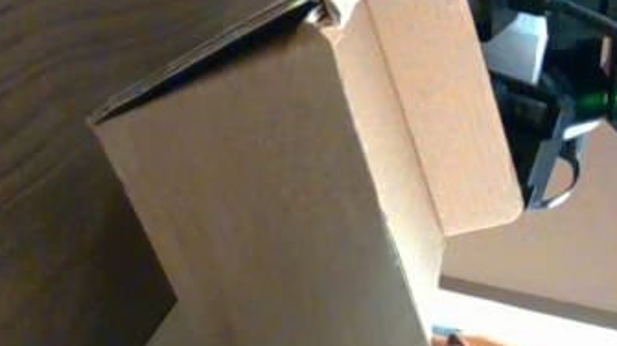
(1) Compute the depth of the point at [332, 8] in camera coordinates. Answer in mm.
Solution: 80 millimeters
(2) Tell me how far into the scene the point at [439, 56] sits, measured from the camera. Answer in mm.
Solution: 263 millimeters
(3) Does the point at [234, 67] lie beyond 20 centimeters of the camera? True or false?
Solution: false
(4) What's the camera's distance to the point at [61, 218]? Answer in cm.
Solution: 14.5 centimeters
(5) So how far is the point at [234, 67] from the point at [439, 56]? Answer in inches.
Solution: 7.6 inches
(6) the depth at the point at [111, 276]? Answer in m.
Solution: 0.178 meters
